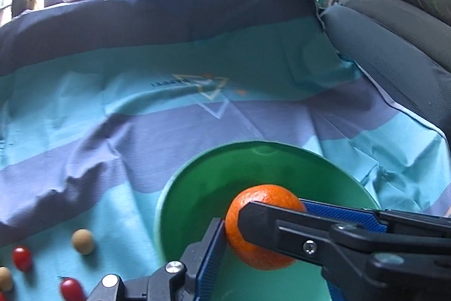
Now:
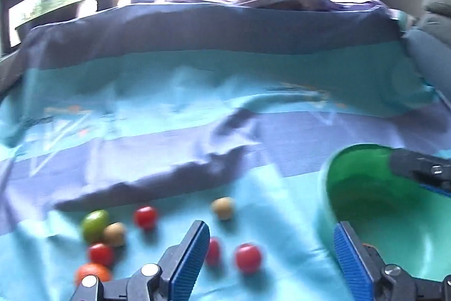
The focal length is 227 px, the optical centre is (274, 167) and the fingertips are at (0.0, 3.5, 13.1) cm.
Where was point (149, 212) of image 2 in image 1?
[23, 253]
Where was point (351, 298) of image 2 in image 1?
out of view
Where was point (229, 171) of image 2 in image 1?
[86, 197]
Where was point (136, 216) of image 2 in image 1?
[14, 258]
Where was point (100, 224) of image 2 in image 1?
out of view
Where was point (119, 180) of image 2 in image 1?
out of view
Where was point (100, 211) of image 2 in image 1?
out of view
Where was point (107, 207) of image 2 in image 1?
out of view
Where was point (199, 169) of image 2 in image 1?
[59, 197]
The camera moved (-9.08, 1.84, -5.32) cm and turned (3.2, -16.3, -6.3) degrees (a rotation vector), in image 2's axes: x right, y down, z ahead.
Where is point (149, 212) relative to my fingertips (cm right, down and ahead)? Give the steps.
Same point in image 1: (23, 253)
Lens distortion: too large to triangulate
Depth ~ 22.2 cm
Right of the camera ~ -13.9 cm
Down from the camera ~ 5.1 cm
Offset = (right, down, depth) - fingertips = (-13.9, 5.1, 22.2) - (0.0, 3.5, 13.1) = (-13.9, 1.6, 9.1) cm
Would the fingertips close on that exact spot? no
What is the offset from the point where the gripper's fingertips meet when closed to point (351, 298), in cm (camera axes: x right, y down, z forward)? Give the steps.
Same point in image 1: out of view, so can't triangulate
Depth ~ 17.3 cm
Right of the camera ~ 7.1 cm
Down from the camera ~ 12.0 cm
Offset = (right, down, depth) - fingertips = (7.1, 12.0, 17.3) - (0.0, 3.5, 13.1) = (7.1, 8.5, 4.2) cm
Would the fingertips close on that exact spot? no
